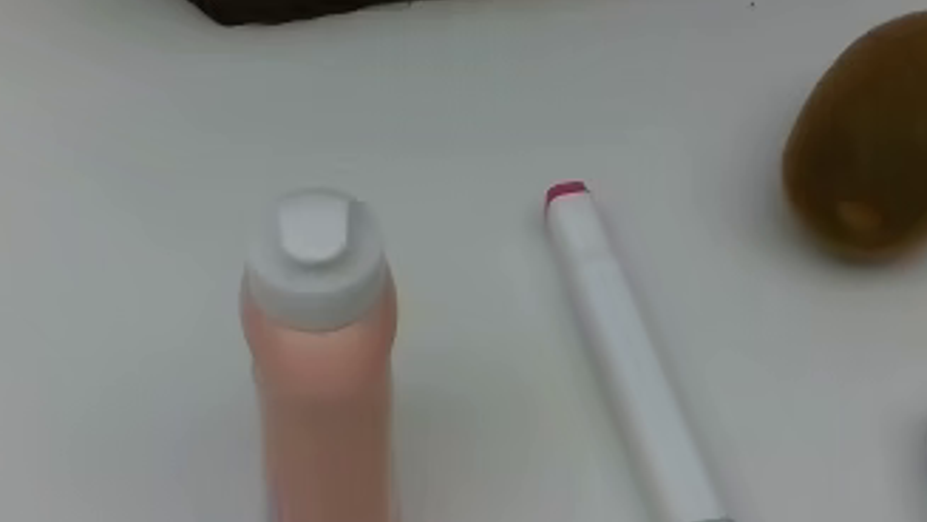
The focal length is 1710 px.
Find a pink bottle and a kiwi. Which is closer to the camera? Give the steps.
Pink bottle: pixel (316, 273), depth ≈ 34.6 cm
Kiwi: pixel (902, 131), depth ≈ 46.2 cm
Depths: 34.6 < 46.2
Closer: pink bottle
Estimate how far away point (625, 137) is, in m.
0.526
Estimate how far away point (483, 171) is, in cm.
51.8
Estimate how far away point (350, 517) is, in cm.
40.4
